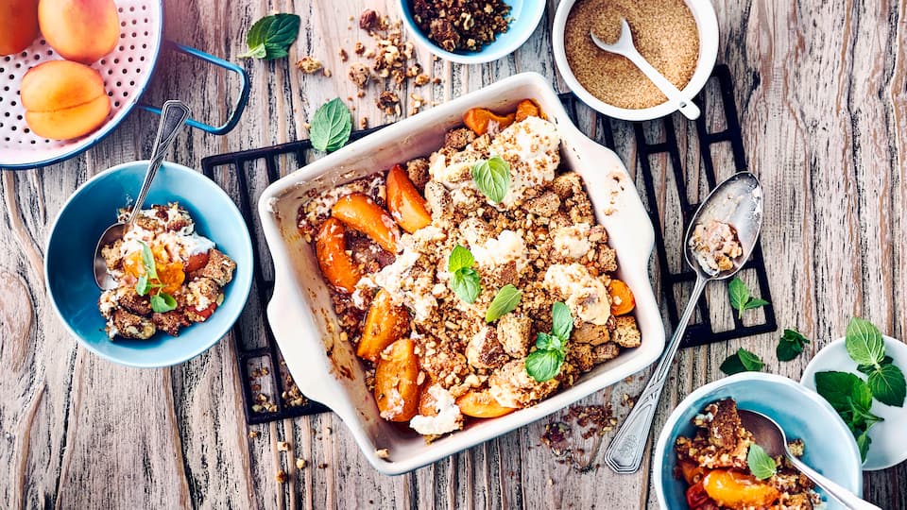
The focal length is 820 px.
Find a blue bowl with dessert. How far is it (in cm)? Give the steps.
Position in the image: (150, 265)
Edge pixels: (50, 299), (248, 235)
Size in the image = sqrt((248 - 50)**2 + (299 - 235)**2) = 208 px
Real size ~ 14.3 cm
Distance = focal length * real size / size in the image = 820 * 14.3 / 208 = 56.4 cm
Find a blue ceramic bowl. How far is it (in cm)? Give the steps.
Position in the image: (101, 216)
Edge pixels: (50, 296), (243, 220)
Size in the image = sqrt((243 - 50)**2 + (296 - 220)**2) = 207 px
Real size ~ 14.2 cm
Distance = focal length * real size / size in the image = 820 * 14.2 / 207 = 56.3 cm
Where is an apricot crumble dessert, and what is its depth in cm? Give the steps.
Position in the image: (470, 273)
Edge pixels: (298, 225), (635, 321)
Size in the image = sqrt((635 - 298)**2 + (321 - 225)**2) = 350 px
Real size ~ 22.9 cm
Distance = focal length * real size / size in the image = 820 * 22.9 / 350 = 53.7 cm
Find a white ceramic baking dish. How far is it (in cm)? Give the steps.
Position in the image: (312, 294)
Edge pixels: (278, 342), (632, 186)
Size in the image = sqrt((632 - 278)**2 + (342 - 186)**2) = 387 px
Real size ~ 24.9 cm
Distance = focal length * real size / size in the image = 820 * 24.9 / 387 = 52.8 cm
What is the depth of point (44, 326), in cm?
60.5
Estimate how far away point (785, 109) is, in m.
0.596
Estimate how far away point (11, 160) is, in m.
0.570
